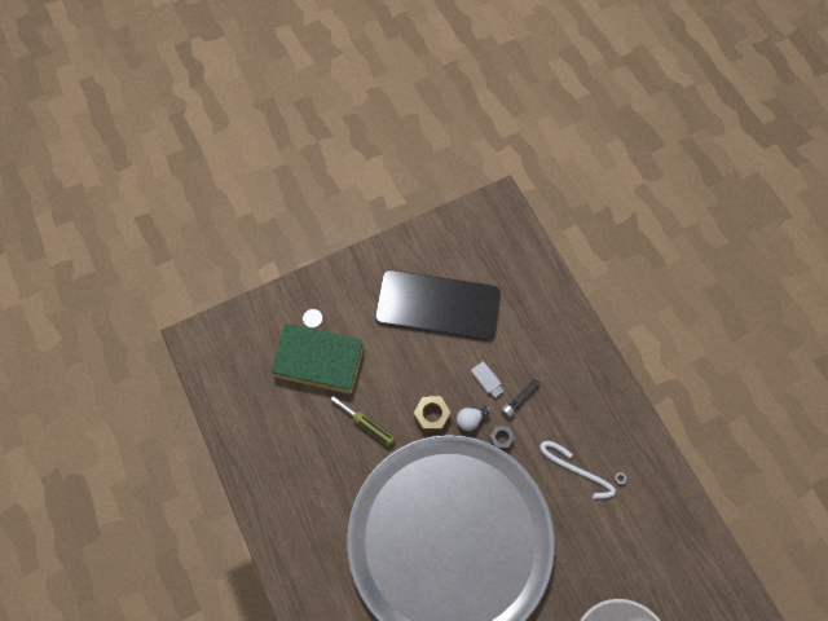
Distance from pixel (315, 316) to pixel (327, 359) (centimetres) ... 7
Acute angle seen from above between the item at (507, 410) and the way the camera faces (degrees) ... 44
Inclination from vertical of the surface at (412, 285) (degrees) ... 90
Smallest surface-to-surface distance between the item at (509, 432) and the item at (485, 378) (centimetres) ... 4
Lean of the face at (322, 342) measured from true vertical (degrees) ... 90
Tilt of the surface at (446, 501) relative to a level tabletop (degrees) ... 0
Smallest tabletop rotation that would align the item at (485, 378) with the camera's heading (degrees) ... 37
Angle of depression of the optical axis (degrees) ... 70
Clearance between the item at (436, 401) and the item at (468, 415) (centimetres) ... 1
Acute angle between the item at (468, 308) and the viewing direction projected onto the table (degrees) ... 82
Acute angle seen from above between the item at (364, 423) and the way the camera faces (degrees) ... 54
